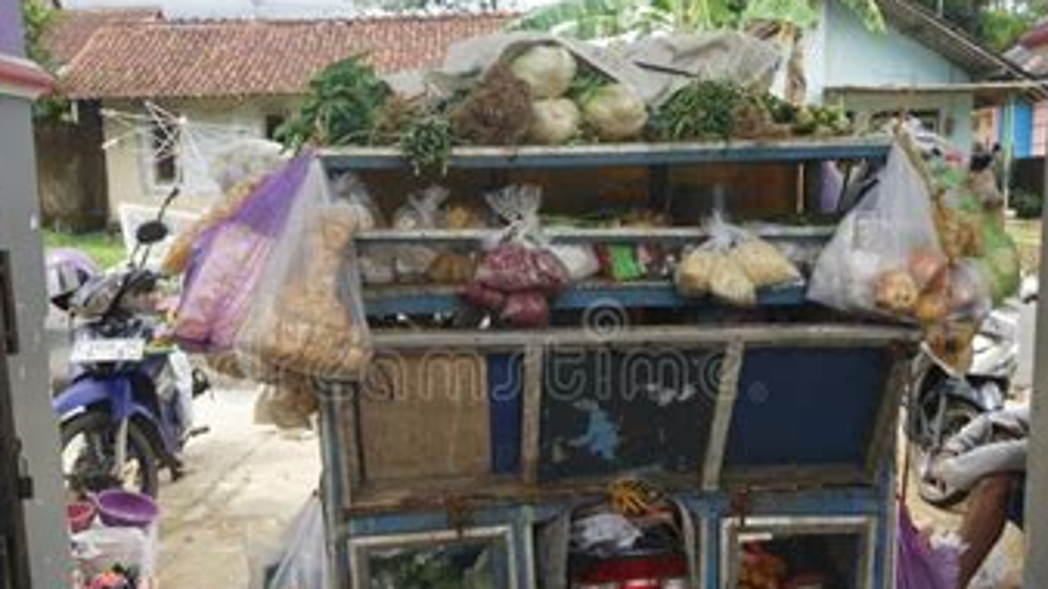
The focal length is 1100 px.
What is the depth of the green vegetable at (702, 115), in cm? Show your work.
Edges: (652, 112), (740, 111)
Physical span ≈ 20.2 cm
Apparent span = √((740 - 652)² + (112 - 111)²) = 88 px
Depth = focal length × physical span / apparent span = 1100 × 20.2 / 88 = 252.5 cm
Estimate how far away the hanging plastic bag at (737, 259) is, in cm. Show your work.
Edges: (704, 227), (800, 281)
Physical span ≈ 25.2 cm
Apparent span = √((800 - 704)² + (281 - 227)²) = 110 px
Depth = focal length × physical span / apparent span = 1100 × 25.2 / 110 = 252.0 cm
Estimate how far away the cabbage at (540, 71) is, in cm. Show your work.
Edges: (510, 68), (577, 68)
Physical span ≈ 15.9 cm
Apparent span = 577 - 510 = 67 px
Depth = focal length × physical span / apparent span = 1100 × 15.9 / 67 = 261.0 cm
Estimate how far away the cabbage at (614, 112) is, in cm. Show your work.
Edges: (581, 112), (649, 112)
Physical span ≈ 16.1 cm
Apparent span = 649 - 581 = 68 px
Depth = focal length × physical span / apparent span = 1100 × 16.1 / 68 = 260.4 cm
